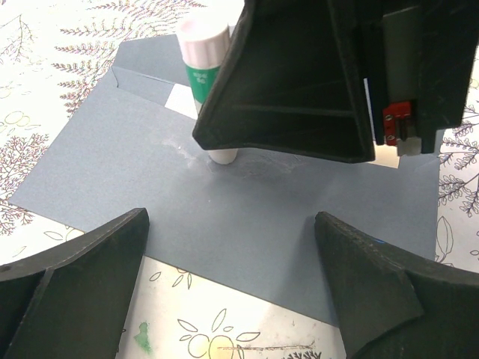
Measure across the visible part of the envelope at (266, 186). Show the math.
Actual span ≈ 21.9 cm
Endpoints: (75, 113), (434, 251)
Span in pixels = √((434 − 75)² + (251 − 113)²) = 385 px
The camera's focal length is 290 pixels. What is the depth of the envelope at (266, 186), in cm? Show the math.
Depth = focal length × actual span ÷ span in pixels = 290 × 21.9 ÷ 385 = 16.5 cm
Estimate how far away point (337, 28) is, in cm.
6.5
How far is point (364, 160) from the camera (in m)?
0.10
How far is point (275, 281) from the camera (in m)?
0.14
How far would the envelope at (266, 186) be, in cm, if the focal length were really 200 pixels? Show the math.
Depth = focal length × actual span ÷ span in pixels = 200 × 21.9 ÷ 385 = 11.4 cm
